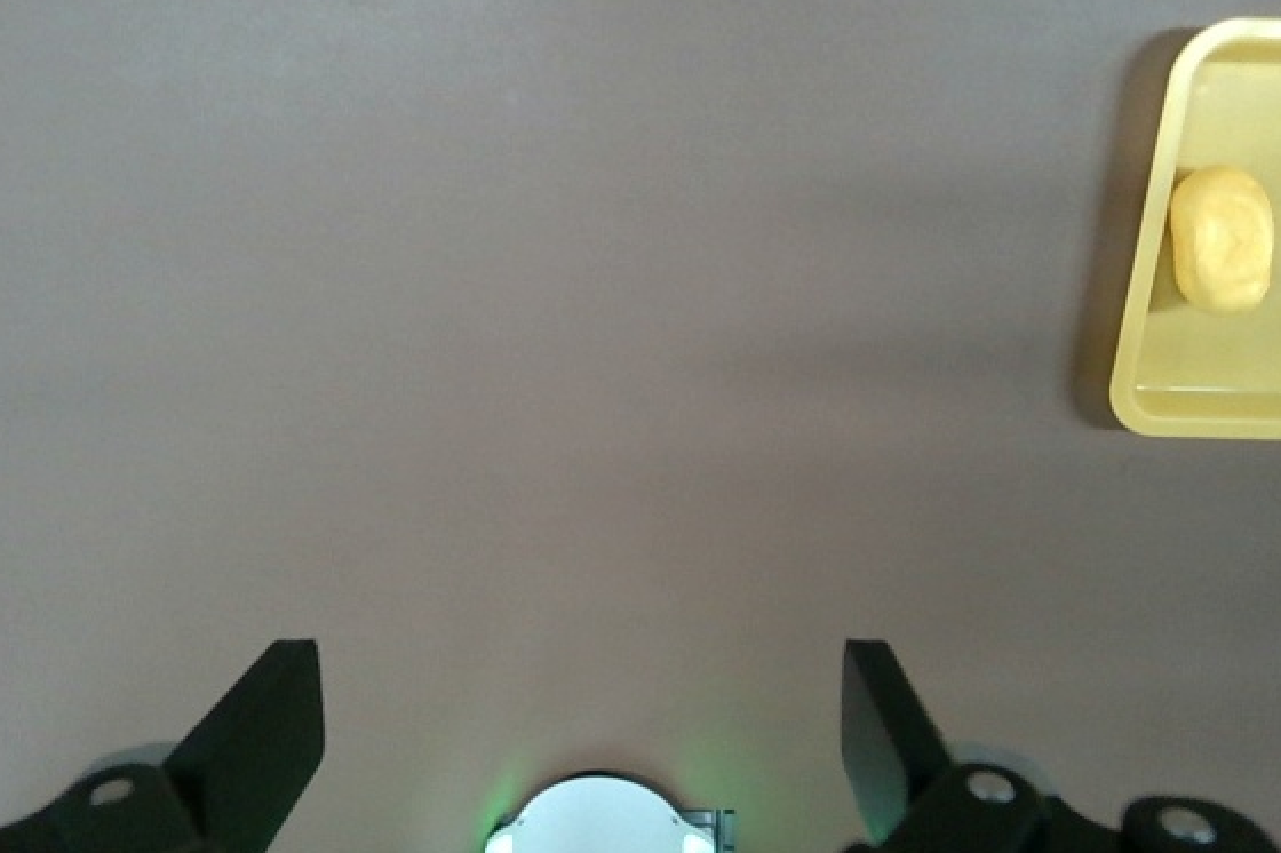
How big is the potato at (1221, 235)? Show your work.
True size ≈ 9.0 cm
Opposite edges: (1221, 165), (1221, 312)
Size in the image = 312 - 165 = 147 px
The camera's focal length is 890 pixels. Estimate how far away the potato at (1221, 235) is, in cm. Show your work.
Distance = focal length × true size / size in the image = 890 × 9.0 / 147 = 54.5 cm
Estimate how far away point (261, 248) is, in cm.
59.5
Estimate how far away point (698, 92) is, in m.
0.554
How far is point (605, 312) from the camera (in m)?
0.599
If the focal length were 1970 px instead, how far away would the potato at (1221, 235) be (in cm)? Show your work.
Distance = focal length × true size / size in the image = 1970 × 9.0 / 147 = 120.6 cm
